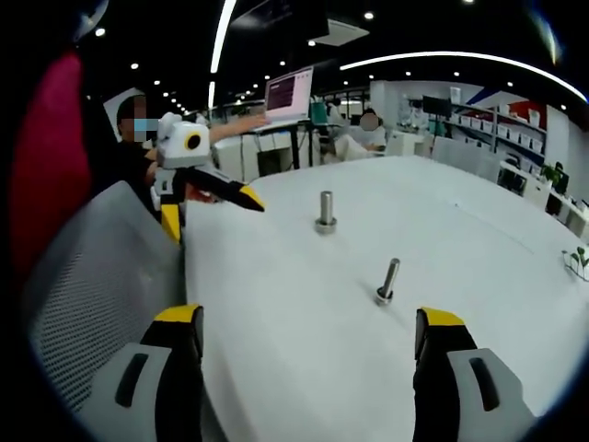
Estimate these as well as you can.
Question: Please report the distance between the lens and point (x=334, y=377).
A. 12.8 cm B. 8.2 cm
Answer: A

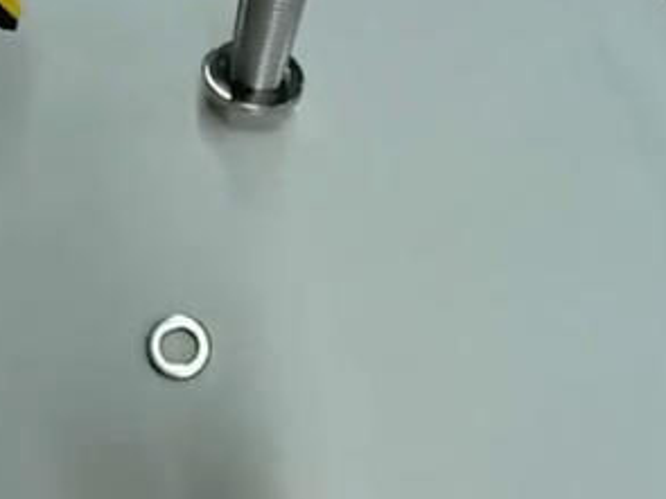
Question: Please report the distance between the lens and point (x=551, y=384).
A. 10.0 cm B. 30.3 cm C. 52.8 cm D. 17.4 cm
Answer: D

